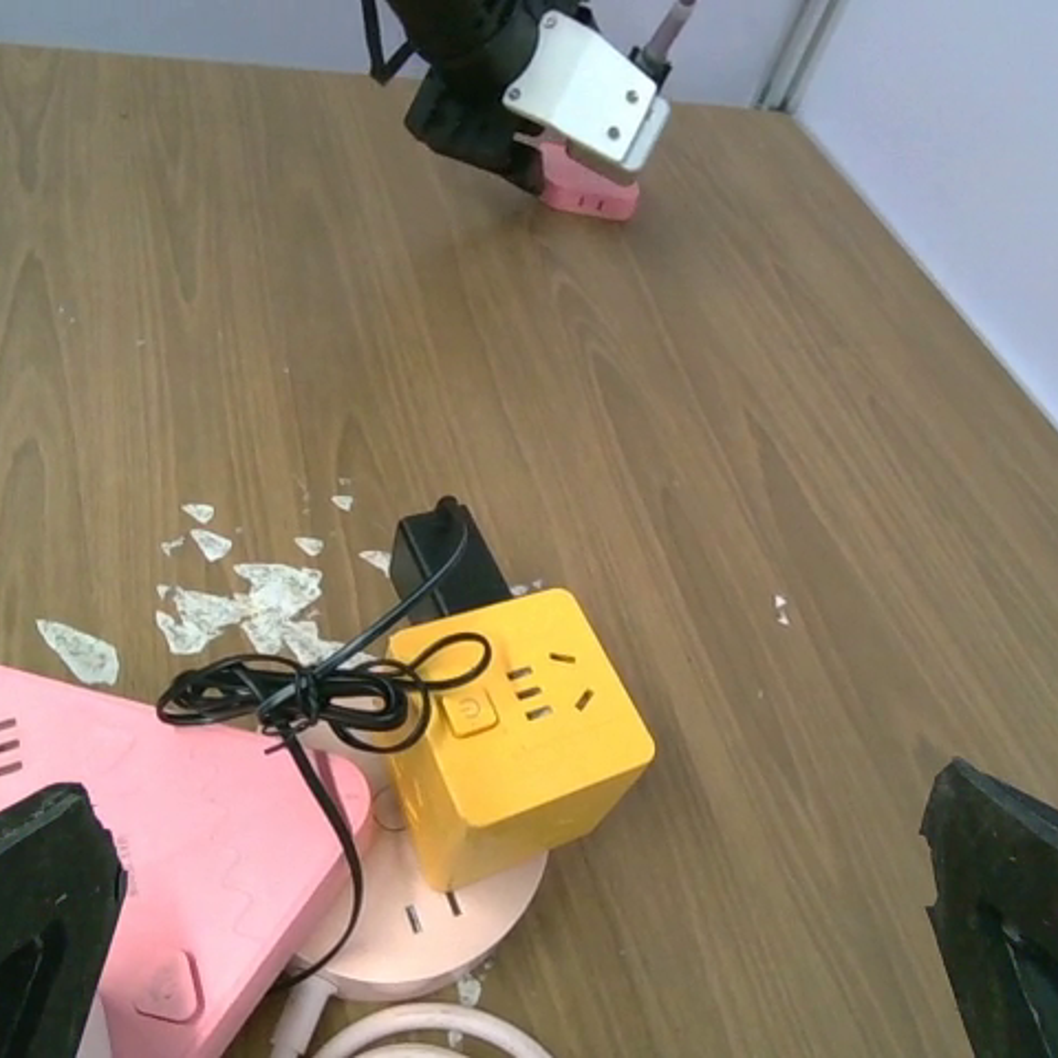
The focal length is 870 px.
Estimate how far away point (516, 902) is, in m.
0.258
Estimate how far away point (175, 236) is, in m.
0.451
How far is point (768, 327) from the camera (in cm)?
52.8
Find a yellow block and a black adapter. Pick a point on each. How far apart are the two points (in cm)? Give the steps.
Yellow block: at (530, 750), depth ≈ 22.6 cm
Black adapter: at (428, 538), depth ≈ 28.0 cm
Gap across the image ≈ 6.3 cm
Depth gap = 28.0 - 22.6 = 5.4 cm
Distance = √(gap across the image² + depth gap²) = √(6.3² + 5.4²) = 8.3 cm
